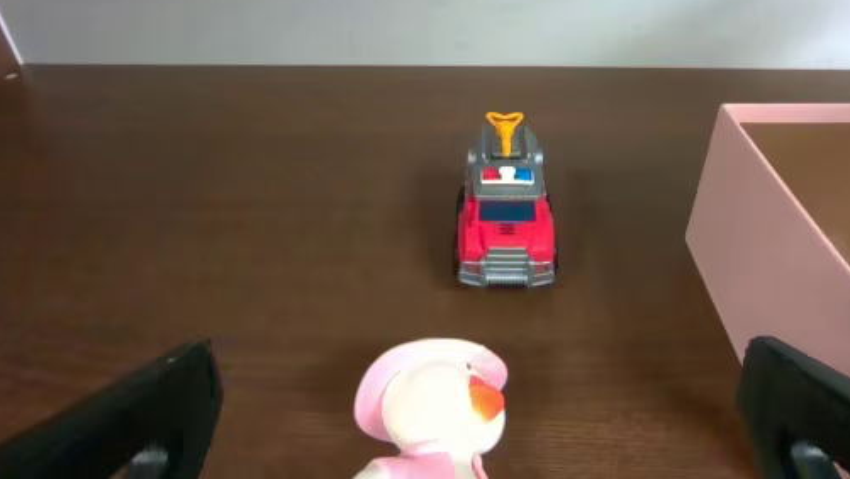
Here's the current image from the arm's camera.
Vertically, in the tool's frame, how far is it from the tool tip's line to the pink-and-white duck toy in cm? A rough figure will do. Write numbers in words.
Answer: down: eleven centimetres
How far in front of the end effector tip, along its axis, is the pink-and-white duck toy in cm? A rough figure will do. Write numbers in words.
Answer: nine centimetres
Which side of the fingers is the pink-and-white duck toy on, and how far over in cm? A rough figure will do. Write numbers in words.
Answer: left: two centimetres
